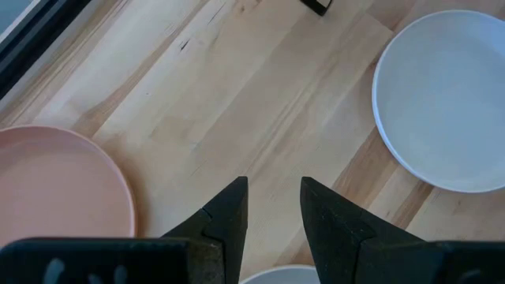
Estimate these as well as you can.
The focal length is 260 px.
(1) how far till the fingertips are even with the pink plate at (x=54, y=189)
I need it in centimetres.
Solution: About 12 centimetres.
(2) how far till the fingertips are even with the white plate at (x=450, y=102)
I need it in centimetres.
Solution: About 18 centimetres.
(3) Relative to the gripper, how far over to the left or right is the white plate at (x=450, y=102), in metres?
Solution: 0.20 metres right.
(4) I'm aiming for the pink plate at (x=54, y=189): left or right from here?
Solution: Left.
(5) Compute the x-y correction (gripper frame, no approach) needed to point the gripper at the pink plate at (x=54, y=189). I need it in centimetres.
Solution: 21 centimetres left and 7 centimetres down.
